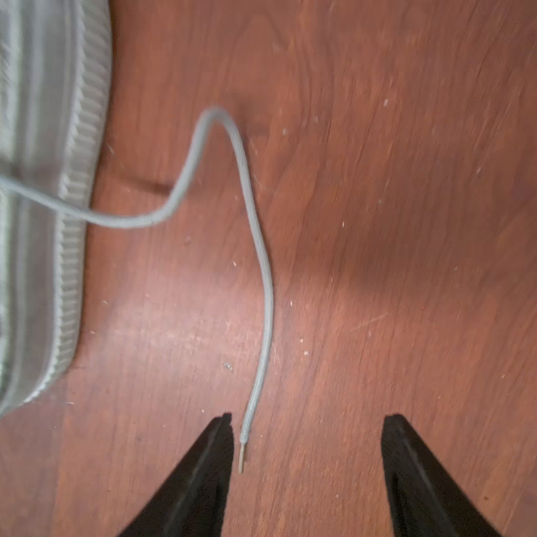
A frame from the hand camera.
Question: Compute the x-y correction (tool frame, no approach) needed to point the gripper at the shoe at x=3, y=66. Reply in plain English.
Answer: The move is 11.5 cm left and 9.9 cm up.

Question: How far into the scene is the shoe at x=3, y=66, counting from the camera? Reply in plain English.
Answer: 11.2 cm from the camera.

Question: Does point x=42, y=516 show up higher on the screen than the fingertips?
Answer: No.

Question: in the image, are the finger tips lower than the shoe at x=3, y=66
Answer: Yes.

